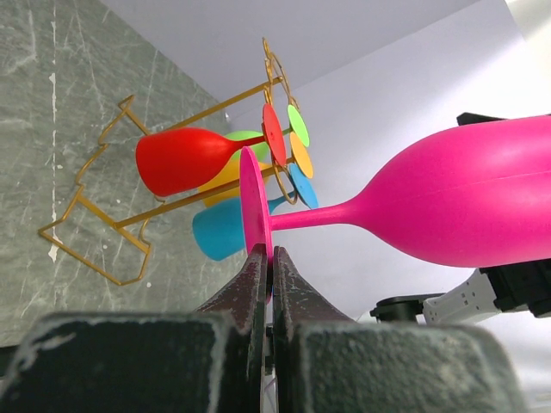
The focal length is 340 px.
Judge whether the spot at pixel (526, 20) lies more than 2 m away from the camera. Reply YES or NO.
NO
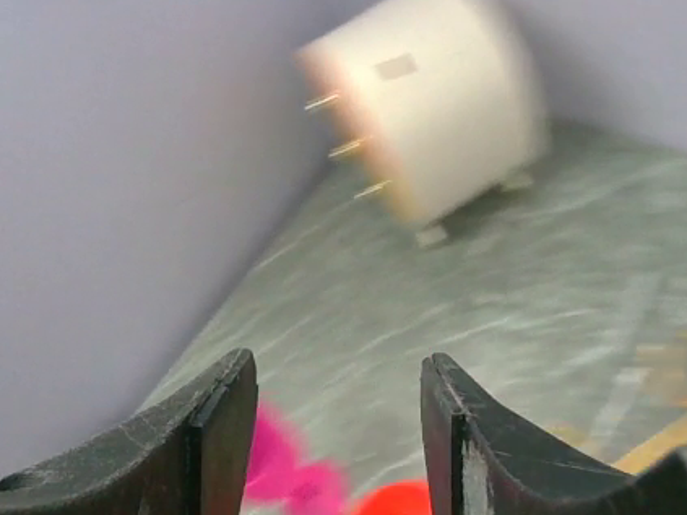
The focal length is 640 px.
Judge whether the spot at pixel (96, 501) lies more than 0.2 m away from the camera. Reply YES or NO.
NO
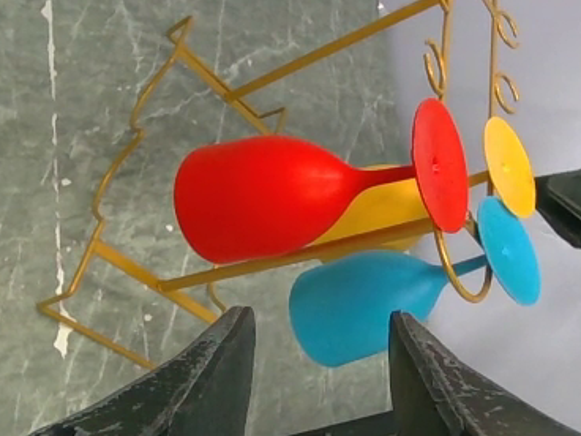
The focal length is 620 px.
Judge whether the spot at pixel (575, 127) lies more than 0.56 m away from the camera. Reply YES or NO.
YES
